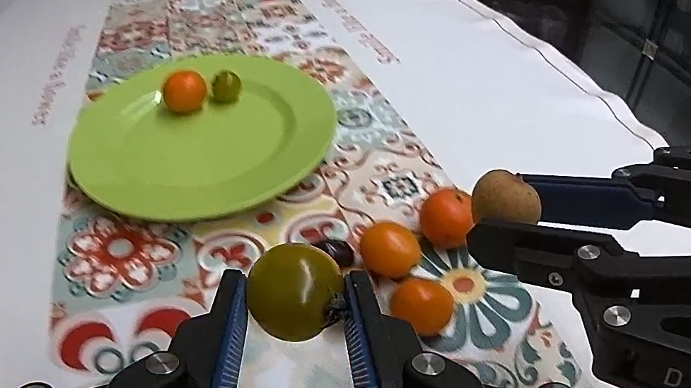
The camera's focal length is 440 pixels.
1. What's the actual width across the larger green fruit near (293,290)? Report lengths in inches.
1 in
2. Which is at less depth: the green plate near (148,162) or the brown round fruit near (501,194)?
The brown round fruit
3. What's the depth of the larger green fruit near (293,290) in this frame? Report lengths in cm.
11 cm
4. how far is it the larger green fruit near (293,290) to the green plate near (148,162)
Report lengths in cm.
25 cm
